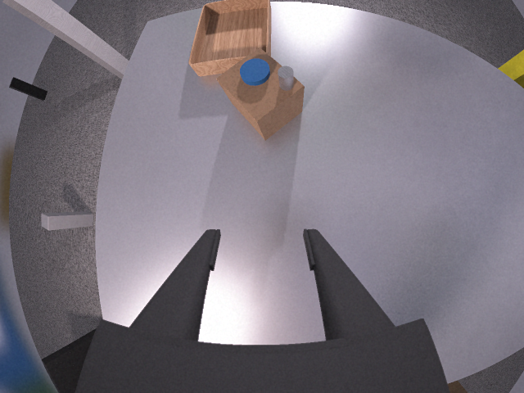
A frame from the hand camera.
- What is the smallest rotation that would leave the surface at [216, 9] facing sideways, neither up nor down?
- 1 deg
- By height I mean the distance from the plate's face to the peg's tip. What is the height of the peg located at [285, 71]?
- 2.2 centimetres
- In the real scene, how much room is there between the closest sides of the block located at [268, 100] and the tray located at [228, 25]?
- 1.2 centimetres
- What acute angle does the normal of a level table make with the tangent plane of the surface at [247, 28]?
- 90 deg
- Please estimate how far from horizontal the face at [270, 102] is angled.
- 0 deg
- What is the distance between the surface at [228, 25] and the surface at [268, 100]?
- 19.7 centimetres
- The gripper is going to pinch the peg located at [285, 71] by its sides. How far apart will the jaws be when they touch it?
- 1.3 centimetres
